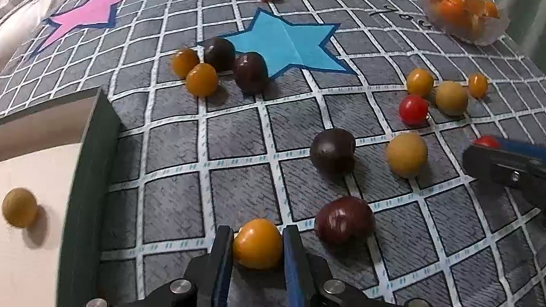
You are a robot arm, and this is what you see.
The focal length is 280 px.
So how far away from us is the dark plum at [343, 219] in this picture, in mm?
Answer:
116mm
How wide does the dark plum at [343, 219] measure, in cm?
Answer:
2.7cm
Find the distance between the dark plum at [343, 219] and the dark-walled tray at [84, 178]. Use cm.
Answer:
12.9cm
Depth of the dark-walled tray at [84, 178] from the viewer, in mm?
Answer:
124mm
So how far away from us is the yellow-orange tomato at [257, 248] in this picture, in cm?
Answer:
10.9cm
